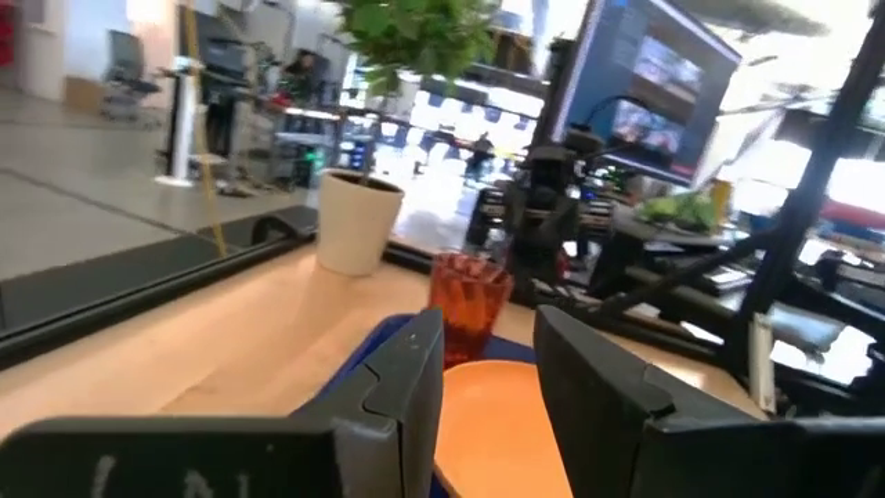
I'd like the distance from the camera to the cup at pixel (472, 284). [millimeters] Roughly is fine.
roughly 464 millimeters
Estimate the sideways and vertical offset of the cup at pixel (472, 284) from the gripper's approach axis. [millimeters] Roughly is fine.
right: 16 millimeters, then down: 133 millimeters
